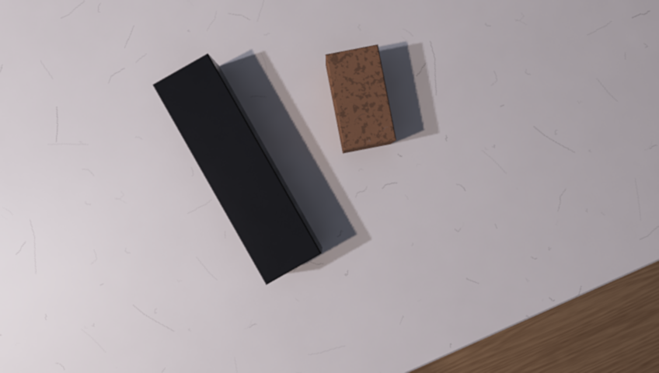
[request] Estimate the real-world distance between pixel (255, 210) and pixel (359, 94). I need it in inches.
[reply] 3.8
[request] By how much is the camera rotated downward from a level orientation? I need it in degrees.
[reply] 90
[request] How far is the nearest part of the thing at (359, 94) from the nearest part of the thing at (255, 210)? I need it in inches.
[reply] 1.7
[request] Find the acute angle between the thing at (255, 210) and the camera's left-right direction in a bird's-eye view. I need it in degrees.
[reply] 60
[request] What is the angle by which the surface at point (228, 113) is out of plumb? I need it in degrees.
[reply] 90
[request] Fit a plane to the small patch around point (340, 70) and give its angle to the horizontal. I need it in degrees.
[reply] 0
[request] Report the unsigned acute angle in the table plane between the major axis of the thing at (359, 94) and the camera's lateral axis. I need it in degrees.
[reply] 79
